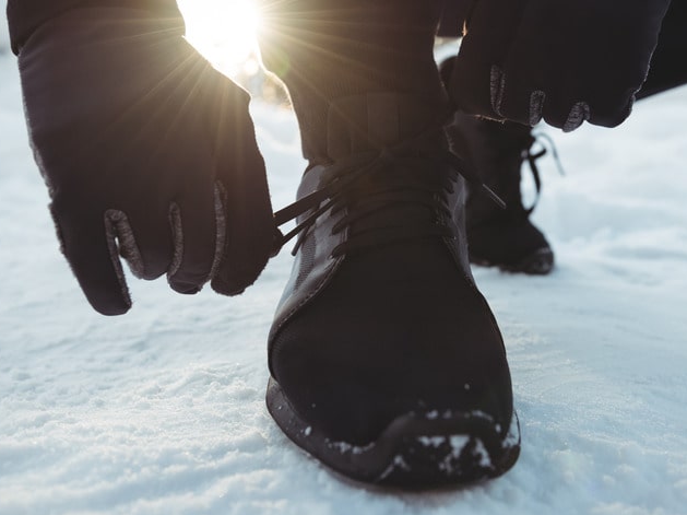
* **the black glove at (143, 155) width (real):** 4.1 inches
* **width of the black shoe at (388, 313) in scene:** 4.3 inches
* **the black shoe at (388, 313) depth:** 13.0 inches
